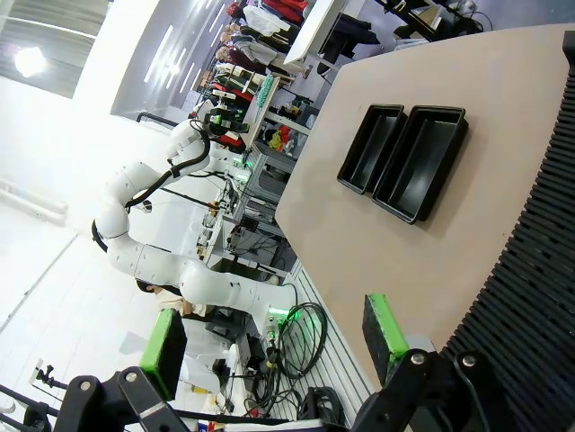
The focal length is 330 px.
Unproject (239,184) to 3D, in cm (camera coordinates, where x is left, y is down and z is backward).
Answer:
(40.5, -32.0, -268.0)

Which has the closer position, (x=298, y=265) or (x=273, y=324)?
(x=273, y=324)

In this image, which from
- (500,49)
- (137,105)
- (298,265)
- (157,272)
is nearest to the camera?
(500,49)

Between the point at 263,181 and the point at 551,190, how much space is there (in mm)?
2595

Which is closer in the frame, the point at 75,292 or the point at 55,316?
the point at 55,316

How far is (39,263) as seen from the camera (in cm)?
302.5

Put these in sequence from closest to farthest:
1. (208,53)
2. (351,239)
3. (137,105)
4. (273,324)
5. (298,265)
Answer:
(351,239)
(273,324)
(298,265)
(137,105)
(208,53)

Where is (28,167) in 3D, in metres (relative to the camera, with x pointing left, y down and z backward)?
(3.543, -0.757, -3.390)

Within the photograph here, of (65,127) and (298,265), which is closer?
(298,265)

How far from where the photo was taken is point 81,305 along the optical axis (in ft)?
9.754

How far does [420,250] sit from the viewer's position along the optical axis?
0.452m

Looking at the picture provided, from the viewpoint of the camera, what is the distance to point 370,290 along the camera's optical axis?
0.530m

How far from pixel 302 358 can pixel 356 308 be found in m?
0.468

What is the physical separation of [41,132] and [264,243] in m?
3.325

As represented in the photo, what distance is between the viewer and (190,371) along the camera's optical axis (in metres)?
1.055

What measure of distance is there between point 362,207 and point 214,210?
7.942ft

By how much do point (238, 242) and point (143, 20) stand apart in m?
2.970

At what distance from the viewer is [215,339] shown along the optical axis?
12.254 feet

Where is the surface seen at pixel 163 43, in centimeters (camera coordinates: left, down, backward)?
(186.4, -269.6, -413.0)

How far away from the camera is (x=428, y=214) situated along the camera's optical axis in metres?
0.455

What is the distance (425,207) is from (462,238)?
0.080 m

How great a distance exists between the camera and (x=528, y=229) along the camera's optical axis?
0.276 m

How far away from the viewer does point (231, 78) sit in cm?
322.3
